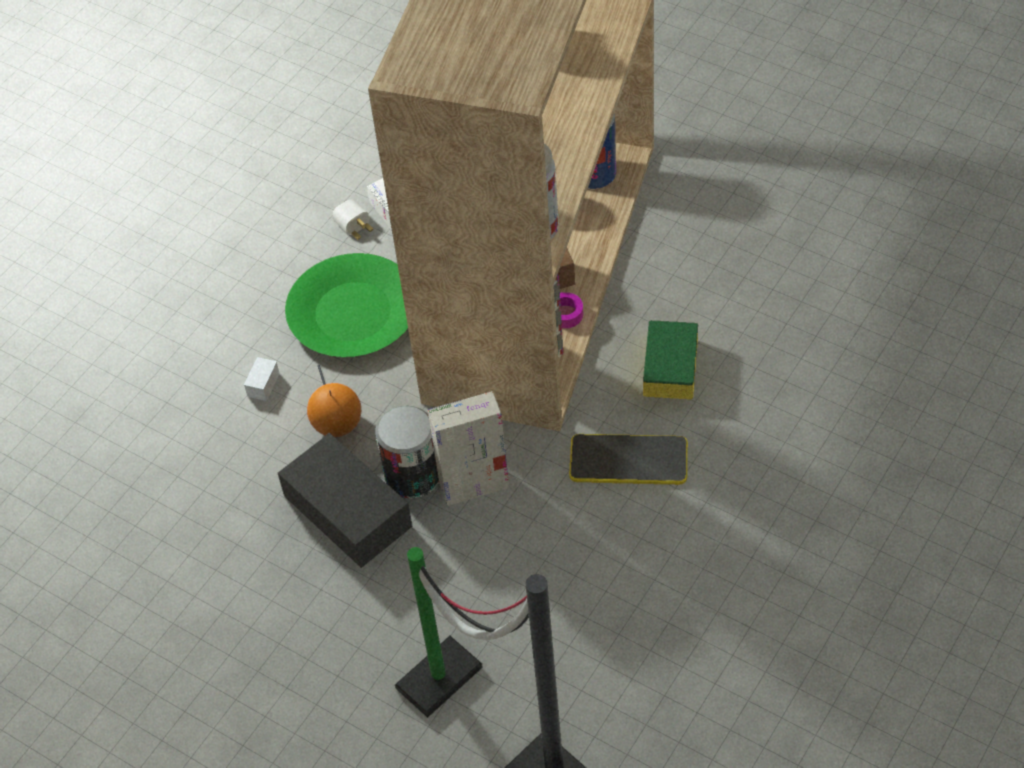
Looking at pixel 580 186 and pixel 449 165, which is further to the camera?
pixel 580 186

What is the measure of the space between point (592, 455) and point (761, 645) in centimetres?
34.3

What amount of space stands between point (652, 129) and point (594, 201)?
14.0cm

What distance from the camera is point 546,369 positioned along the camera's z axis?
2.350 m

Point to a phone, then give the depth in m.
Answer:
[628, 459], 2.409 m

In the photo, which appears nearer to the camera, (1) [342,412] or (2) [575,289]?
(1) [342,412]

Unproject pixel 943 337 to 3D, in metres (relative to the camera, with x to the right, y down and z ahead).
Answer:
(0.581, -0.063, 2.507)

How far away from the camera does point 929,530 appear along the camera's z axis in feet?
7.637

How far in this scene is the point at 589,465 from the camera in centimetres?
240.7

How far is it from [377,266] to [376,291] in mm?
38

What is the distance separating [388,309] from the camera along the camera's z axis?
2.590m

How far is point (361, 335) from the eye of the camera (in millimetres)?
2565

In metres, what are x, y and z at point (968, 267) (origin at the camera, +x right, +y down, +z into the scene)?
(0.632, -0.161, 2.577)

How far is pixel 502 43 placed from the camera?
81.04 inches

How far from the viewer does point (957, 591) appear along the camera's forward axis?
2.273 metres

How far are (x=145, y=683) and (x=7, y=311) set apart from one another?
2.142 feet

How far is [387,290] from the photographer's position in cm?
260.7
